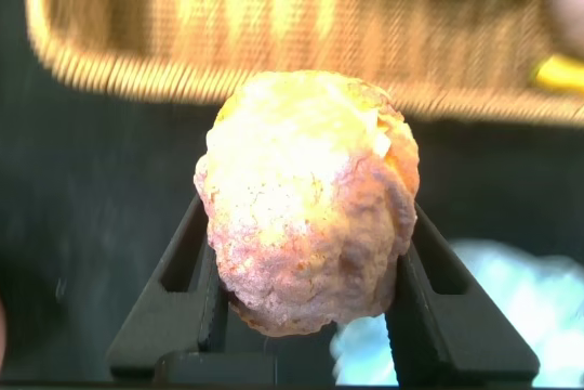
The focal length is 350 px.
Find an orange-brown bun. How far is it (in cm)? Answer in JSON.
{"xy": [304, 200], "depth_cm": 7.3}
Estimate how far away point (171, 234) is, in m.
0.249
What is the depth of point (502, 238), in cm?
25.4
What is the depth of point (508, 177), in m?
0.246
